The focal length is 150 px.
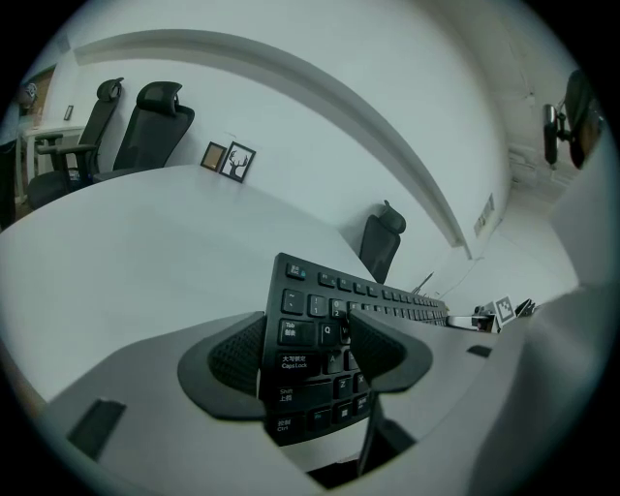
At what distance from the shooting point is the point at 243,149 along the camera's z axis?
0.63m

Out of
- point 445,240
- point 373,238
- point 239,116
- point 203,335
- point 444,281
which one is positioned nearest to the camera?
point 203,335

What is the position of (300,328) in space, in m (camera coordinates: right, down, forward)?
(-0.006, 0.060, 0.099)

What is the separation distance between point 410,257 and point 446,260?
0.75m

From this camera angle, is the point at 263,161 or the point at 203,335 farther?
the point at 263,161

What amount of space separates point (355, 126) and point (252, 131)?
54.4 centimetres

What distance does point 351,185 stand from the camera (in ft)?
2.68

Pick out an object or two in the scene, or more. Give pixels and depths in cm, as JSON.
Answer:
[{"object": "keyboard", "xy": [320, 311], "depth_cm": 10.7}]

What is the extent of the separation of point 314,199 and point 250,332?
80.8cm

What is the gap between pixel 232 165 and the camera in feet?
2.14

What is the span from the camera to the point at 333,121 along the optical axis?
62.8 cm

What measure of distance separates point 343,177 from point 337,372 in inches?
34.44

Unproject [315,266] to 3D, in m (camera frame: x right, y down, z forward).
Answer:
(0.005, 0.017, 0.120)

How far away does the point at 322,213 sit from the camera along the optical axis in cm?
86.5

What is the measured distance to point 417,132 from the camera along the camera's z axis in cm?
65.0

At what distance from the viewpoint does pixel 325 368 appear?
92 mm

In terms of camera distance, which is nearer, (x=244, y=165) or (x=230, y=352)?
(x=230, y=352)

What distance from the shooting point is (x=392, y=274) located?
124.1 centimetres
